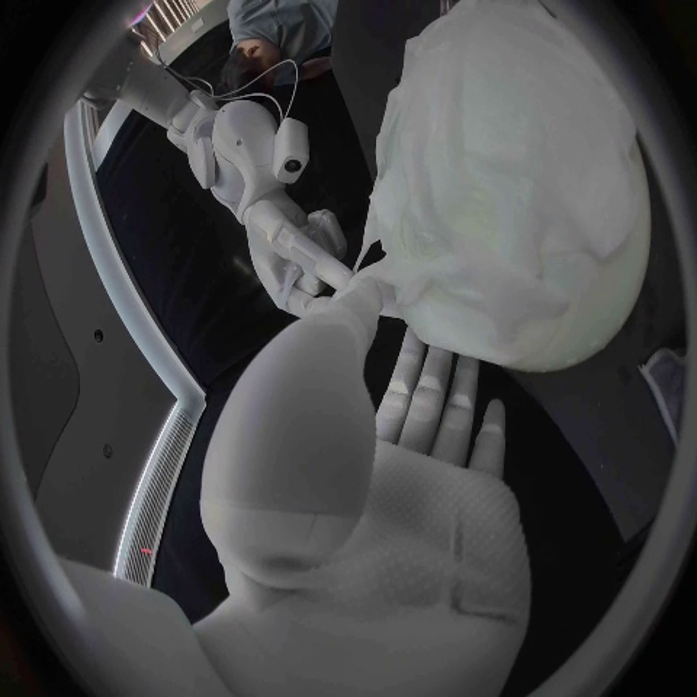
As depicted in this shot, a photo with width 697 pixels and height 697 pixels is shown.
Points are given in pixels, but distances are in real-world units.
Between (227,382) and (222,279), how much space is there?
0.626 meters

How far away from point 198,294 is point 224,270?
0.773 feet

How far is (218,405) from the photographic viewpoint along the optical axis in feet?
3.962

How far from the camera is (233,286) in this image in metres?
1.038

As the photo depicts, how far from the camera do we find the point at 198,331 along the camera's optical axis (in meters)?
1.113

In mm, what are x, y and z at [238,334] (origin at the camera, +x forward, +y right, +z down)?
(1186, -743, -79)

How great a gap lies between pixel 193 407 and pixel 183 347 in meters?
0.362

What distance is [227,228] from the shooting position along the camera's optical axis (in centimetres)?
88.1

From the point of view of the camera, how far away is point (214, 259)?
0.939m

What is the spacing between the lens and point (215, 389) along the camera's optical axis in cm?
131.9

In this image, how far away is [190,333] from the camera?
1104mm

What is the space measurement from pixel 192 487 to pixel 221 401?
53.1 cm

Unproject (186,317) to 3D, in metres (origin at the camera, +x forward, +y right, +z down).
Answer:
(1.050, -1.104, -0.173)

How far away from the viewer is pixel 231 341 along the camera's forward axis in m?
1.197

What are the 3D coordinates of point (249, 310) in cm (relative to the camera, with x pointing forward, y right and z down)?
(112.6, -63.5, -19.7)

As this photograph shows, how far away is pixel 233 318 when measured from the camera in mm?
1130
